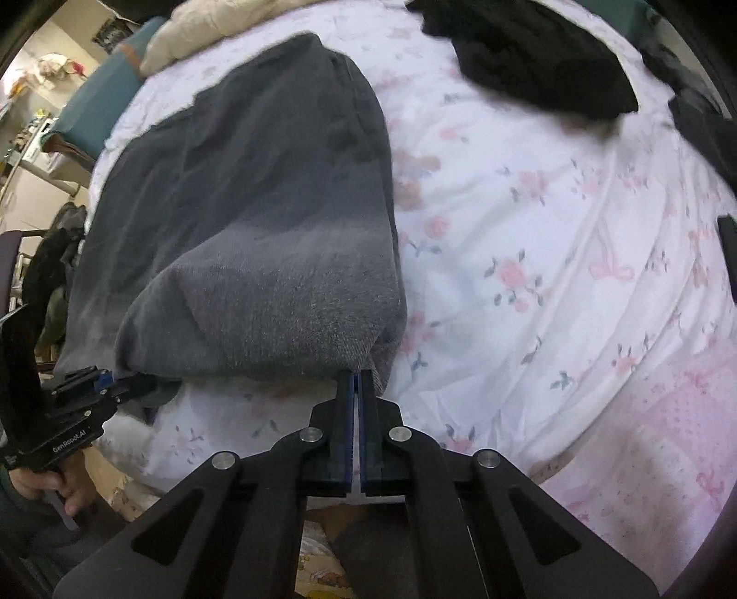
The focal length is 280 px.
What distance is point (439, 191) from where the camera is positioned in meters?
0.218

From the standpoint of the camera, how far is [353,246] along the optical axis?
16.4cm

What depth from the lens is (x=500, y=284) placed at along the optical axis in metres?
0.189

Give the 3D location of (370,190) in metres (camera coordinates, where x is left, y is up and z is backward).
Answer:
(-0.010, 0.092, -0.214)

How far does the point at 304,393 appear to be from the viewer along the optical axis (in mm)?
193

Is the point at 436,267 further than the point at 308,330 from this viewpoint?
Yes

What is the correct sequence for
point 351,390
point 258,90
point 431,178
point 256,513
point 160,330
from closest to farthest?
point 256,513
point 351,390
point 160,330
point 431,178
point 258,90

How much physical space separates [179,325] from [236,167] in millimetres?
193

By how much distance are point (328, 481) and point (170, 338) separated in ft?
0.531

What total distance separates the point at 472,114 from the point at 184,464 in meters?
0.465

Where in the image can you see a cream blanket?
[198,32]

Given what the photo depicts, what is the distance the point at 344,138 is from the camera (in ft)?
0.753

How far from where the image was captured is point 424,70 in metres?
0.260

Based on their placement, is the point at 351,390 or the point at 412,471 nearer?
the point at 412,471

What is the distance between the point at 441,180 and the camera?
219 millimetres

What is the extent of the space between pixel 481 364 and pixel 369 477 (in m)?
0.139

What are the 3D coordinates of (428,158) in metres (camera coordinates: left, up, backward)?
(-0.064, 0.133, -0.228)

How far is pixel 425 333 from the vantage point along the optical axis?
0.648 ft
